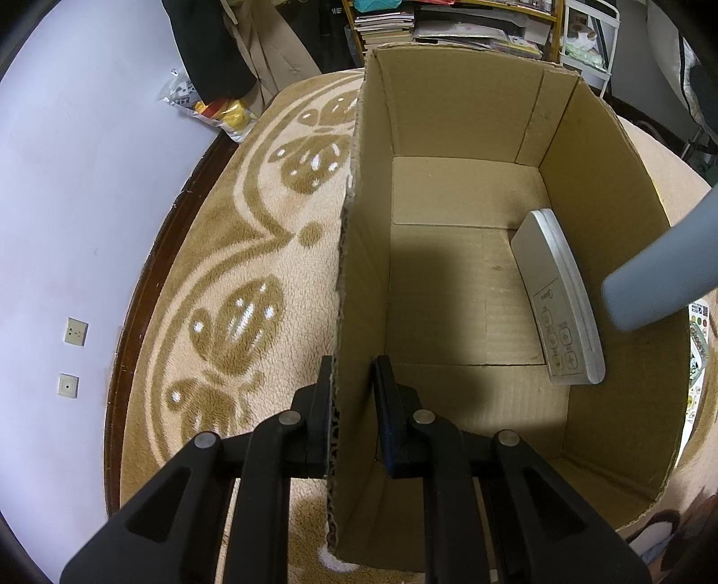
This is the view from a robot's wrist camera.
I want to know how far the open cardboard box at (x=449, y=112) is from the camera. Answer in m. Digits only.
0.160
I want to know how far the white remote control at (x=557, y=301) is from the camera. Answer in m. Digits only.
0.129
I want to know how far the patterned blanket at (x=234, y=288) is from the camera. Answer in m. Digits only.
0.244
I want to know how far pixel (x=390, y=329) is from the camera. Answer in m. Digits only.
0.179
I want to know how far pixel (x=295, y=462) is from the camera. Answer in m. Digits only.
0.064
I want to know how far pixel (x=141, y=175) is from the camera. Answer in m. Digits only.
0.697
